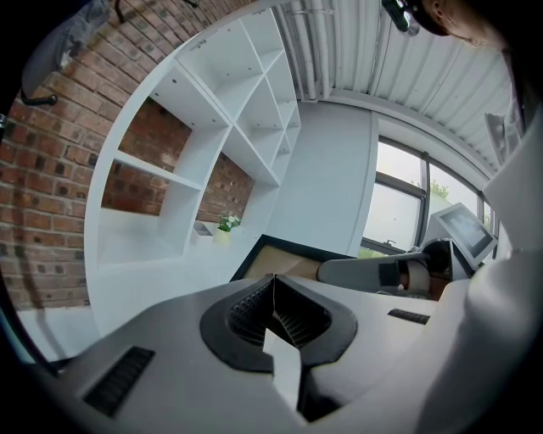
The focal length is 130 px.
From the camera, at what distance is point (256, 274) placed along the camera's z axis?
0.587ft

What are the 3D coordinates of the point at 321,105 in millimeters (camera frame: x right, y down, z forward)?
(691, -1522, 1400)

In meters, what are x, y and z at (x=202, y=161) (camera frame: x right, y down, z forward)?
(-0.248, -0.190, 0.405)

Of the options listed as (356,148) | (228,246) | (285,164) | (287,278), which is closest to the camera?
(287,278)

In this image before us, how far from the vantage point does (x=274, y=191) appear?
1.10m

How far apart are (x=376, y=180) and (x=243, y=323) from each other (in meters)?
1.95

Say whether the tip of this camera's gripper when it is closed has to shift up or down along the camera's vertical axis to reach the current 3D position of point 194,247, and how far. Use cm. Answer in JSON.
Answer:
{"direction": "down", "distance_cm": 9.2}

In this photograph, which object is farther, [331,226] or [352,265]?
[331,226]

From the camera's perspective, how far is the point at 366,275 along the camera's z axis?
3.57 inches

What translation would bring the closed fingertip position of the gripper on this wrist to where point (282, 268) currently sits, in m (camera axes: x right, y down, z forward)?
(0.005, 0.020, 0.057)

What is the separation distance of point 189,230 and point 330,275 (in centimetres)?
43.3

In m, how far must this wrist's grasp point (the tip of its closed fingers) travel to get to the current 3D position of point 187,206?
0.43

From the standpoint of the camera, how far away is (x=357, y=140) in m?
1.23

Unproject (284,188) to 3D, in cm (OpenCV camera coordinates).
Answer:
(13.4, -28.2, 136.1)

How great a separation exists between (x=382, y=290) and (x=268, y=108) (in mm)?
909

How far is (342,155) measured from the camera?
4.128 ft

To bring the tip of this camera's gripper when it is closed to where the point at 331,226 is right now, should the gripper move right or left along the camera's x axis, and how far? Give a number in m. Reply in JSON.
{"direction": "right", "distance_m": 0.576}

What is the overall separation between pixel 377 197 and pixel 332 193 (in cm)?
74.3

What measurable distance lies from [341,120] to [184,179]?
1.87 meters

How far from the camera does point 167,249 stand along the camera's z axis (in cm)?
37.4

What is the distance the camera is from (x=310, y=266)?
5.96 inches

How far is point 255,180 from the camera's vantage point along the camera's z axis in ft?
3.81

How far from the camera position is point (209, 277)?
0.36 m

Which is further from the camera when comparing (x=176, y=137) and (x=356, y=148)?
(x=356, y=148)

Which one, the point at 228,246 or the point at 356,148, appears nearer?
the point at 228,246

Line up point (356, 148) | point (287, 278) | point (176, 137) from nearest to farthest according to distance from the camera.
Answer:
point (287, 278) → point (176, 137) → point (356, 148)

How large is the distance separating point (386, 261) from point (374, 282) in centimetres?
2.1
